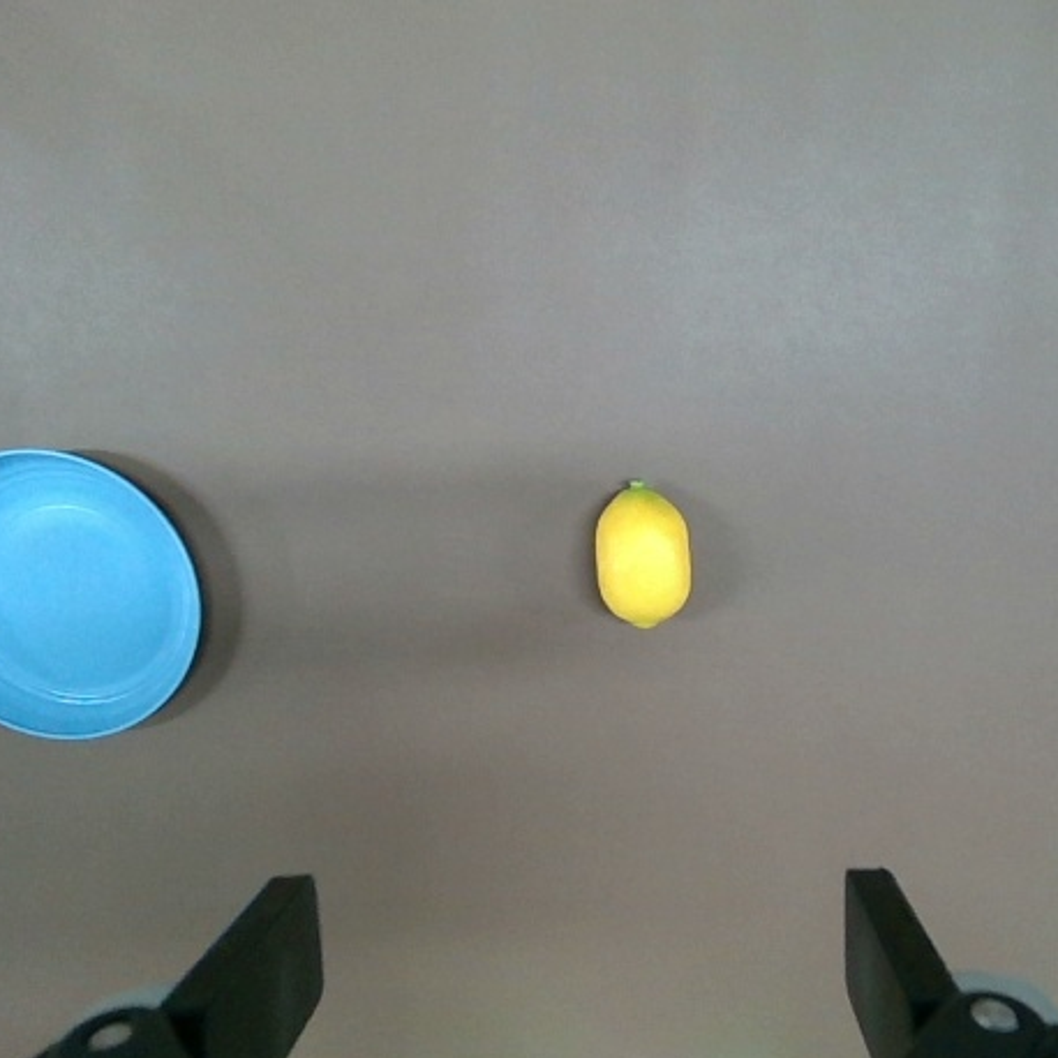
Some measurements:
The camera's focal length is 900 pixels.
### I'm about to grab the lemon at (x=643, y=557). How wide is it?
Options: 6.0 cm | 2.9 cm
6.0 cm

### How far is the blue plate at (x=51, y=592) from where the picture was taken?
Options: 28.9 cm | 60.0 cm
60.0 cm

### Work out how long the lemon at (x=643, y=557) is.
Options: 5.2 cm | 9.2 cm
9.2 cm

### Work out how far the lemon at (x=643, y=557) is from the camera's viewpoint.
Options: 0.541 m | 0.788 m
0.541 m

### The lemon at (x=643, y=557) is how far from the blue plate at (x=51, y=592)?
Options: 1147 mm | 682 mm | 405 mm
405 mm

